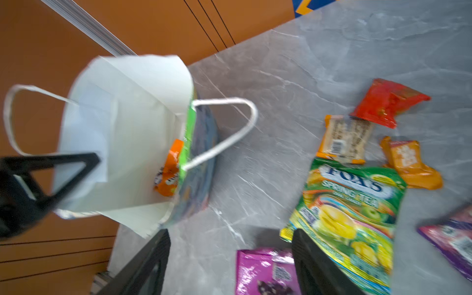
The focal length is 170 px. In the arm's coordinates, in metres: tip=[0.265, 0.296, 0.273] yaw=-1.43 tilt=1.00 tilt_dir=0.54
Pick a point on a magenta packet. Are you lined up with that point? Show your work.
Magenta packet: pixel (266, 273)
Spot straight below the gripper: (303, 225)
Gap right in the picture ~ -0.057 m
Gap up in the picture ~ -0.064 m
Picture right, in the arm's axes = (cos(yaw), sin(yaw)) = (cos(-1.43), sin(-1.43)) = (0.140, -0.990)
Picture up, in the arm's axes = (-sin(yaw), cos(yaw)) = (0.990, 0.140)
Move = gap right * picture right + gap up * picture up = -0.057 * (0.140, -0.990) + (-0.064) * (0.990, 0.140) = (-0.071, 0.047) m
New position = tip + move = (0.265, 0.296) + (-0.071, 0.047) = (0.194, 0.343) m
Distance to move = sqrt((-0.071)**2 + 0.047**2) = 0.085 m
Lined up (within 0.02 m)? 0.085 >= 0.02, so no
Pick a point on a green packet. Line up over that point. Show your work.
Green packet: pixel (346, 210)
Spot straight below the gripper: (303, 225)
Gap right in the picture ~ 0.071 m
Gap up in the picture ~ 0.020 m
Picture right, in the arm's axes = (cos(yaw), sin(yaw)) = (cos(-1.43), sin(-1.43)) = (0.140, -0.990)
Picture up, in the arm's axes = (-sin(yaw), cos(yaw)) = (0.990, 0.140)
Move = gap right * picture right + gap up * picture up = 0.071 * (0.140, -0.990) + 0.020 * (0.990, 0.140) = (0.030, -0.067) m
New position = tip + move = (0.265, 0.296) + (0.030, -0.067) = (0.295, 0.229) m
Distance to move = sqrt(0.030**2 + (-0.067)**2) = 0.073 m
Lined up to begin with (within 0.02 m)? 0.073 >= 0.02, so no
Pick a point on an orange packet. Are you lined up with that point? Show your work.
Orange packet: pixel (420, 176)
Spot straight below the gripper: (303, 225)
Gap right in the picture ~ 0.172 m
Gap up in the picture ~ 0.060 m
Picture right, in the arm's axes = (cos(yaw), sin(yaw)) = (cos(-1.43), sin(-1.43)) = (0.140, -0.990)
Picture up, in the arm's axes = (-sin(yaw), cos(yaw)) = (0.990, 0.140)
Move = gap right * picture right + gap up * picture up = 0.172 * (0.140, -0.990) + 0.060 * (0.990, 0.140) = (0.083, -0.162) m
New position = tip + move = (0.265, 0.296) + (0.083, -0.162) = (0.348, 0.134) m
Distance to move = sqrt(0.083**2 + (-0.162)**2) = 0.182 m
Lined up (within 0.02 m)? 0.182 >= 0.02, so no
